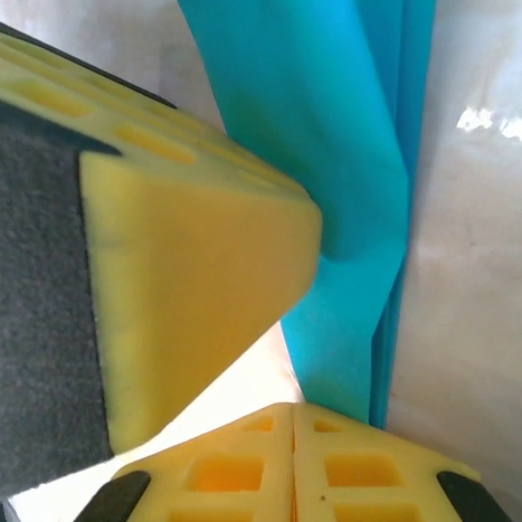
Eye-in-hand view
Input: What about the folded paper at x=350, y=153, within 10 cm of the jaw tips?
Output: Yep
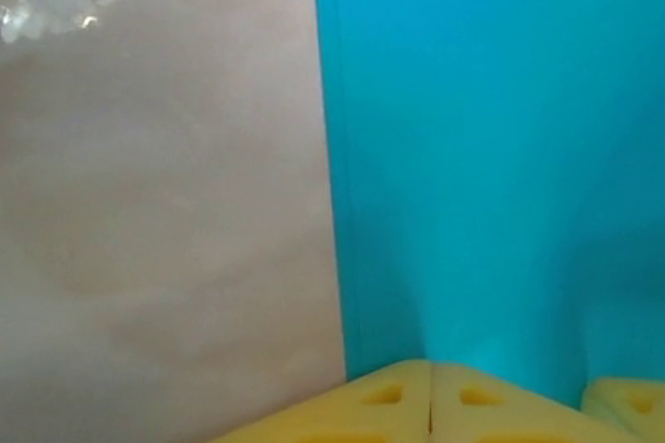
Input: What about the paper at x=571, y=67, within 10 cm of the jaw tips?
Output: Yep
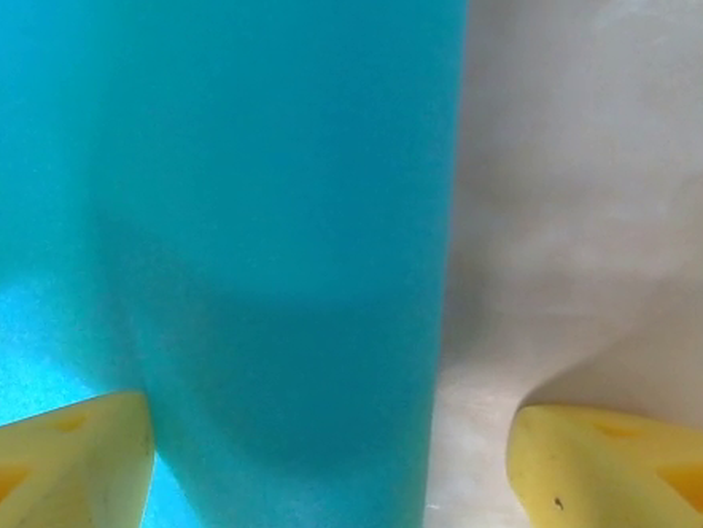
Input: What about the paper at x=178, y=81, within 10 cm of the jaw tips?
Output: Yep
